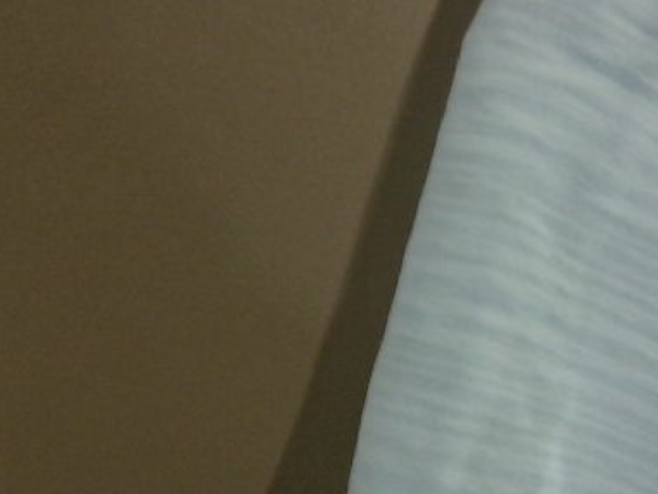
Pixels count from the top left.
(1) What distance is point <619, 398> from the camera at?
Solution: About 15.7cm
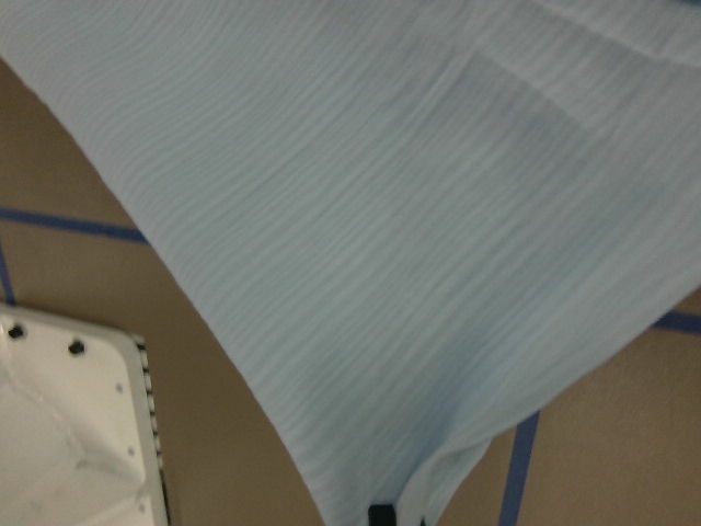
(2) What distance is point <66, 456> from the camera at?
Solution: About 42.6cm
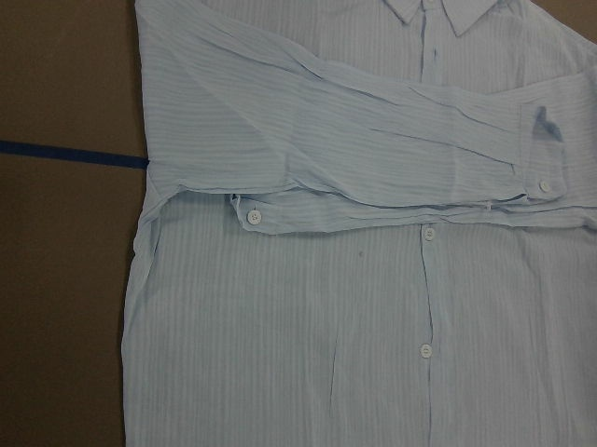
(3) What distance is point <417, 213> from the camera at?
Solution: About 42.1cm
